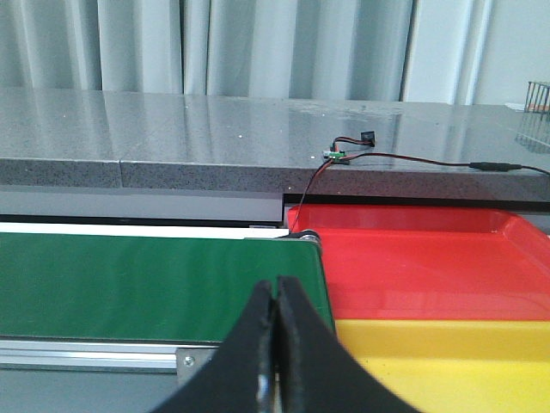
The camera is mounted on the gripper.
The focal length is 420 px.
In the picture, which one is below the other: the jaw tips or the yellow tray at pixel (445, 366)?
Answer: In the picture, the yellow tray at pixel (445, 366) is below the jaw tips.
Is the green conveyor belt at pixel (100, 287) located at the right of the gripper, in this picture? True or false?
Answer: False
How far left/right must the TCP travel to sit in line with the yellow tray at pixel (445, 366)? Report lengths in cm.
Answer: My estimate is 14.3cm to the right.
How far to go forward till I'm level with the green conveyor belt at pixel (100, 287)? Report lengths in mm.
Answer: 196mm.
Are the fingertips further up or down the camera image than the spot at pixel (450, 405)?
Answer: In the camera image, the fingertips appear further up.
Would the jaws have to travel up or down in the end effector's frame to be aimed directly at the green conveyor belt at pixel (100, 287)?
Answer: Go down.
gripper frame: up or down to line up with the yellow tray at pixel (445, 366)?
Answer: The gripper should go down.
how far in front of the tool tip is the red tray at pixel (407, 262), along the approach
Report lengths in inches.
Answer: Estimated 14.4in.
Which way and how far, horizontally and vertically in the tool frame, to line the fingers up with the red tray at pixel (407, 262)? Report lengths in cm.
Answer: Move 16.1cm to the right and 19.0cm down.
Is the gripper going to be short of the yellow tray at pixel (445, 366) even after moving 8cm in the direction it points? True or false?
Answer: True
